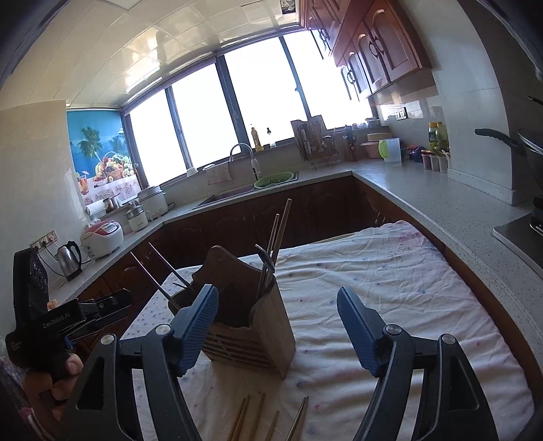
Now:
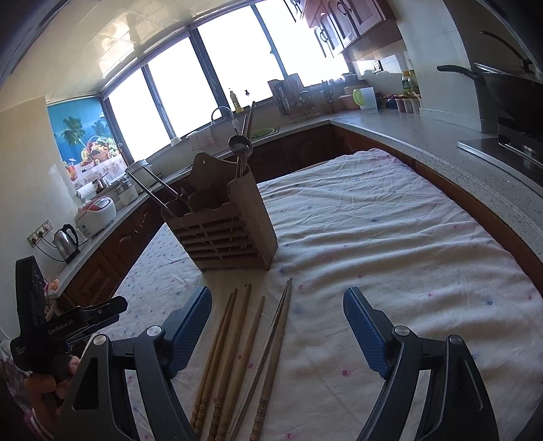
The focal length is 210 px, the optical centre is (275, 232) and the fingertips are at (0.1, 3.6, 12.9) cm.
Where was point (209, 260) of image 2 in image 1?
[220, 357]
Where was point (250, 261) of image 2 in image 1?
[265, 369]
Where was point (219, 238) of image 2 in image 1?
[234, 349]
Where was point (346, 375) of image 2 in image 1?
out of view
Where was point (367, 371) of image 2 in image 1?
out of view
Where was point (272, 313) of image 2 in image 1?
[286, 431]
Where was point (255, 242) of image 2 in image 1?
[273, 360]
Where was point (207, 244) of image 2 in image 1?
[219, 347]
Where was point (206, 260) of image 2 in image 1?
[217, 356]
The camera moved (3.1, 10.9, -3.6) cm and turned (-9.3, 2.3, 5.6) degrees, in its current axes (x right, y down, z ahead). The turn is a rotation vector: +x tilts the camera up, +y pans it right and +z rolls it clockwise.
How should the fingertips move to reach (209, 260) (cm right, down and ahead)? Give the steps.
Match in image 1: (220, 357)
Lens distortion: too large to triangulate
Depth by eye: about 33.7 cm
Right of the camera: about -11.2 cm
Down from the camera: about 4.7 cm
Offset = (right, down, depth) - fingertips = (-11.2, 4.7, 33.7) - (0.1, 3.6, 12.9) = (-11.3, 1.1, 20.8) cm
Is that point where the fingertips would close? no
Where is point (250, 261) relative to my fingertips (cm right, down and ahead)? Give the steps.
Match in image 1: (265, 369)
Lens distortion: too large to triangulate
Depth by eye: about 30.7 cm
Right of the camera = (x - centre x) * depth / focal length = (250 - 275) * 30.7 / 210 = -3.7 cm
Down from the camera = (y - centre y) * depth / focal length = (261 - 232) * 30.7 / 210 = 4.2 cm
Offset = (right, down, depth) - fingertips = (-3.7, 4.2, 30.7) - (0.1, 3.6, 12.9) = (-3.8, 0.6, 17.8) cm
Is that point where the fingertips would close? no
